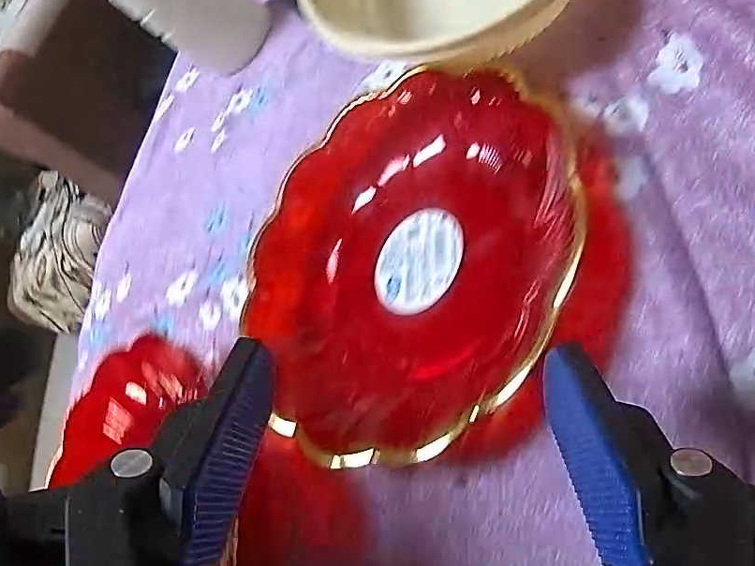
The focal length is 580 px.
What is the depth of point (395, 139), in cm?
25.8
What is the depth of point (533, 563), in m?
0.15
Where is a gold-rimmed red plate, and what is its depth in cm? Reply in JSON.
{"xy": [417, 250], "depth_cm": 24.1}
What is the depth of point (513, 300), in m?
0.20
